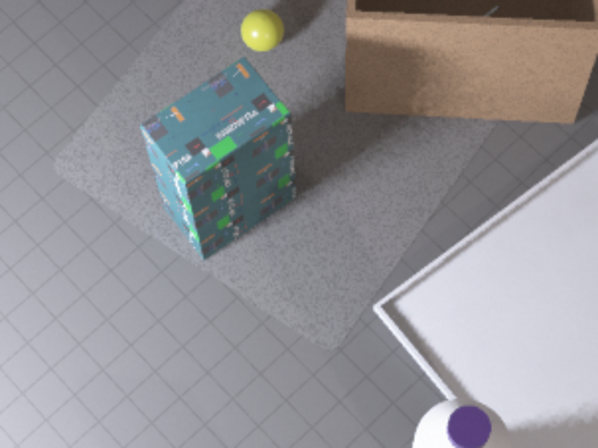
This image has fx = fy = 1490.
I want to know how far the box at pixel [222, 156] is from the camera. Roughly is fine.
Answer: 1.1m
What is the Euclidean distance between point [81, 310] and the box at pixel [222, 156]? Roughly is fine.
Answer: 0.2m
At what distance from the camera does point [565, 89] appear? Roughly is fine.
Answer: 1.3m
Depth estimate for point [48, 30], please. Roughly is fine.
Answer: 1.4m
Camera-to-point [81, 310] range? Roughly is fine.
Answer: 1.3m
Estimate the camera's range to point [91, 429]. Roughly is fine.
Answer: 1.2m
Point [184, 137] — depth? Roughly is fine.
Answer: 1.1m
